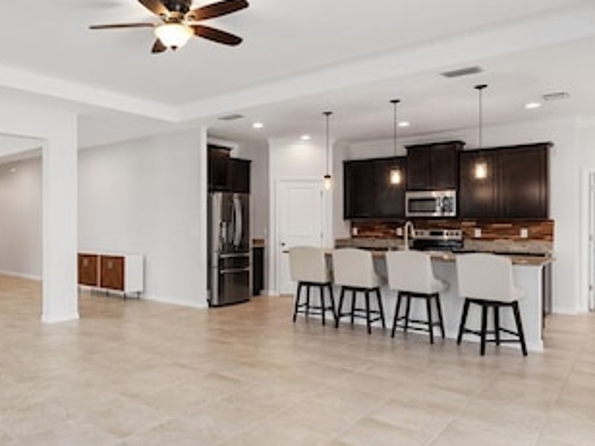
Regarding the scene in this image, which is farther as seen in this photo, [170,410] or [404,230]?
[404,230]

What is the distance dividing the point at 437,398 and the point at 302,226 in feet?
18.3

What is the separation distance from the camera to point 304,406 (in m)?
3.70

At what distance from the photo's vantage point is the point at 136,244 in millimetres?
8339

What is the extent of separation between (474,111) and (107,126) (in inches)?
193

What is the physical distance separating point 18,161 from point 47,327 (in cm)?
574

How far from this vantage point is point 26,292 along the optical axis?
8507 mm

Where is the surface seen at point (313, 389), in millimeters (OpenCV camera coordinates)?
(86, 1245, 4090)

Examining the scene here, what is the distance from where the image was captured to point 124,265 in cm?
806

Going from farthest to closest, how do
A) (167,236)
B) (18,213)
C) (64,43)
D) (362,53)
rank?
1. (18,213)
2. (167,236)
3. (362,53)
4. (64,43)

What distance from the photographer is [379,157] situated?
967 centimetres

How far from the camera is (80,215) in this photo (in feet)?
30.1

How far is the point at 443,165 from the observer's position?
345 inches

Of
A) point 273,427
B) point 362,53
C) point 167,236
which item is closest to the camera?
point 273,427

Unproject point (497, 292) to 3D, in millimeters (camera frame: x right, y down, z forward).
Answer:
(1778, 645, 5431)

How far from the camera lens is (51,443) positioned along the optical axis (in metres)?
2.81

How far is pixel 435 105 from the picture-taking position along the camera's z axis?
6.85 meters

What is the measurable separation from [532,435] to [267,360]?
6.99 ft

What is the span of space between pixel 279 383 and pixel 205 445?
127 cm

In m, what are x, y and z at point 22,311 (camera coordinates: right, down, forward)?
(-3.83, 1.25, 6.75)

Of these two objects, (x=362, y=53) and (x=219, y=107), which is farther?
(x=219, y=107)

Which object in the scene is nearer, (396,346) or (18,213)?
(396,346)

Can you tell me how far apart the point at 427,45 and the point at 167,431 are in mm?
3860
